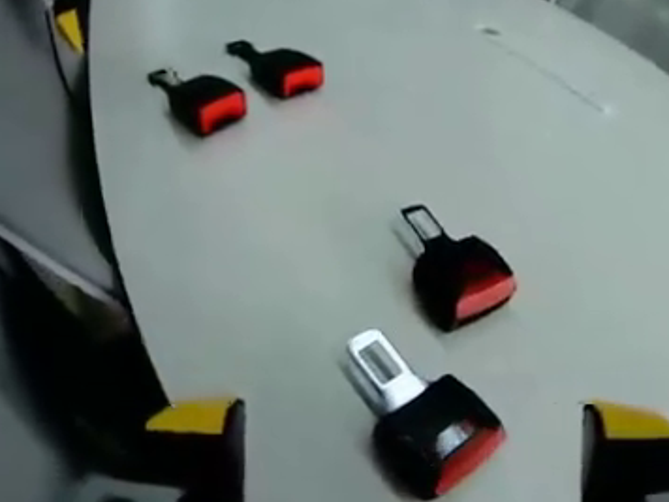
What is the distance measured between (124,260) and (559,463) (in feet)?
0.938

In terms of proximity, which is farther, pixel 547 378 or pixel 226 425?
pixel 547 378

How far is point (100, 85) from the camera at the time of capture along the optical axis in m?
0.369

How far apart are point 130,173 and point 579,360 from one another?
0.349 metres

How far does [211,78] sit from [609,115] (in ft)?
1.678

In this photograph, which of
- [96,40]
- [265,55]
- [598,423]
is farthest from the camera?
[96,40]

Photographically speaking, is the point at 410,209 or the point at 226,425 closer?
the point at 226,425

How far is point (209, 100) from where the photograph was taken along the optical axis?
29.6cm

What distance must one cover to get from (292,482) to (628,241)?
1.058ft

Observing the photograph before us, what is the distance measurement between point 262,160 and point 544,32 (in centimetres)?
70.0

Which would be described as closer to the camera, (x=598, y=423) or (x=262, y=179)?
(x=598, y=423)

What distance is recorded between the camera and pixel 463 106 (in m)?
0.384

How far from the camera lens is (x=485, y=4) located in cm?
70.7

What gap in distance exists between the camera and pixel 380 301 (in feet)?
0.760

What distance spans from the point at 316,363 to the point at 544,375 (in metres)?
0.133

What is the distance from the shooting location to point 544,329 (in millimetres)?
224

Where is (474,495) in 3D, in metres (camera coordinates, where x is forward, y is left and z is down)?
(0.162, -0.064, 0.124)

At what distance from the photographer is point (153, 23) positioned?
488mm

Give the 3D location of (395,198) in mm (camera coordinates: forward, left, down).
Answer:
(286, -44, -38)

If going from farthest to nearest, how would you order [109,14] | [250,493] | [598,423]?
[109,14], [250,493], [598,423]

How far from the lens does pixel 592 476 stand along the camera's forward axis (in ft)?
0.207

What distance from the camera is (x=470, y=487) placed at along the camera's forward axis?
165 mm

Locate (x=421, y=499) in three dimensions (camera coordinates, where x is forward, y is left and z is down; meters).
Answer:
(0.162, -0.037, 0.121)
